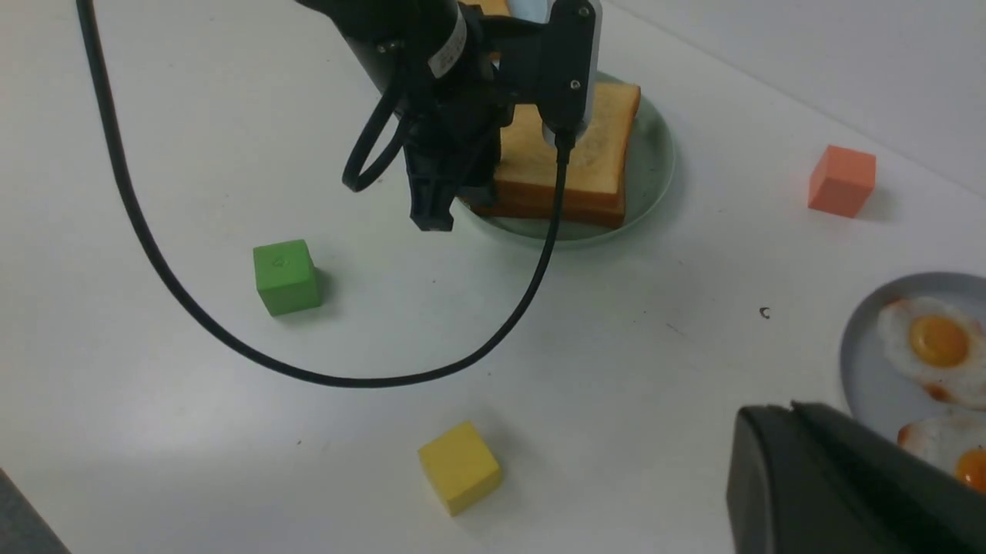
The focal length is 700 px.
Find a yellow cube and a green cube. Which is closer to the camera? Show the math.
Yellow cube: pixel (460, 464), depth ≈ 39.7 cm
Green cube: pixel (282, 260), depth ≈ 46.6 cm
Comparison: 39.7 < 46.6
Closer to the camera: yellow cube
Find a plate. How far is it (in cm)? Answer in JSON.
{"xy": [888, 401], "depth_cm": 45.6}
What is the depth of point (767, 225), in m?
0.535
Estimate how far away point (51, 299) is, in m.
0.486
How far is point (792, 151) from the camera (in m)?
0.576
